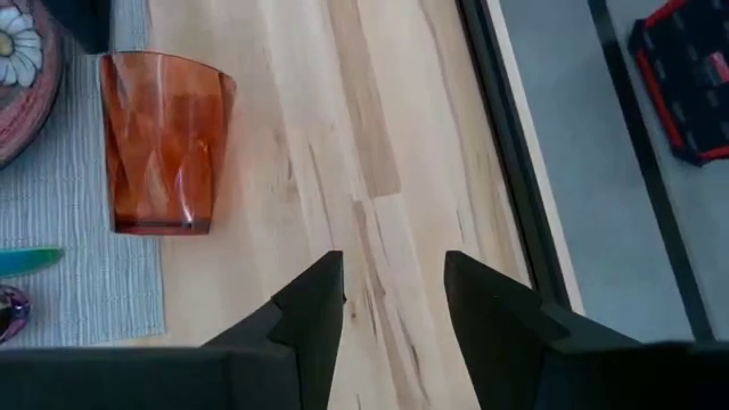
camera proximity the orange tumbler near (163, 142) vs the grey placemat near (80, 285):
the orange tumbler
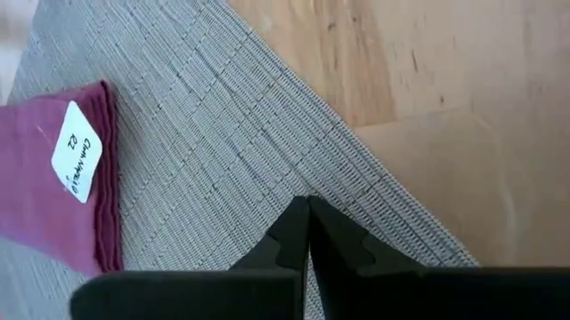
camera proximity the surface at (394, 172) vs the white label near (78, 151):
the surface at (394, 172)
